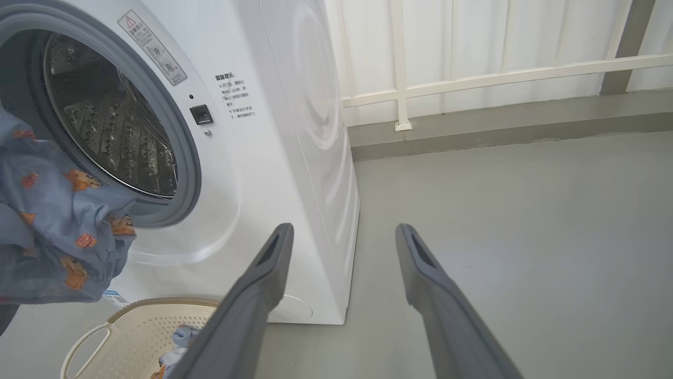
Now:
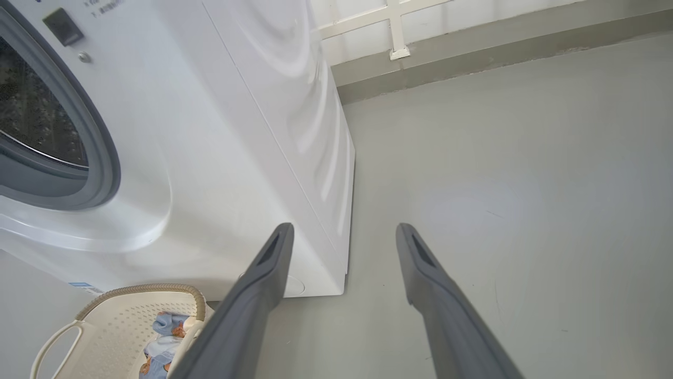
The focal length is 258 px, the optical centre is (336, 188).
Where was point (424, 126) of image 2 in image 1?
[420, 189]
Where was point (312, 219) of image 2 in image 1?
[328, 255]
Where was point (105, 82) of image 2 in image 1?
[216, 147]
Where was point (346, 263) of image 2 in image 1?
[347, 299]
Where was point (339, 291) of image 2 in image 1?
[341, 321]
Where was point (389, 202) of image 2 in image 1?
[386, 250]
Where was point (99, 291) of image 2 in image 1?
[125, 301]
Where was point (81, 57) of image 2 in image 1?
[206, 132]
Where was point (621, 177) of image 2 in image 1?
[575, 248]
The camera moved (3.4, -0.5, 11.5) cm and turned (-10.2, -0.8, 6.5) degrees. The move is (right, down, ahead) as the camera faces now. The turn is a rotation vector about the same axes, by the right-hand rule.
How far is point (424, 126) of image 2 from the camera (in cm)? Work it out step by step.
Match in image 1: (420, 189)
Lens distortion: small
Without the rotation = (420, 189) rotated by (10.2, 0.8, -6.5) degrees = (423, 133)
Shift in y = 133 - 126 = 7 px, too small to triangulate
Estimated depth ≈ 71.1 cm
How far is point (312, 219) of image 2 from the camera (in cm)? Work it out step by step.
Match in image 1: (328, 255)
Lens distortion: small
Without the rotation = (328, 255) rotated by (10.2, 0.8, -6.5) degrees = (337, 208)
Shift in x = 337 - 312 = 25 px
Pixels from centre = 337 - 336 = 1 px
Depth = (focal length · move right - pixels from centre · move ahead) / shift = (258 · 3.4 - 1 · 11.5) / 25 = (877.2 - 11.5) / 25 = 865.7 / 25 = 34.6 cm
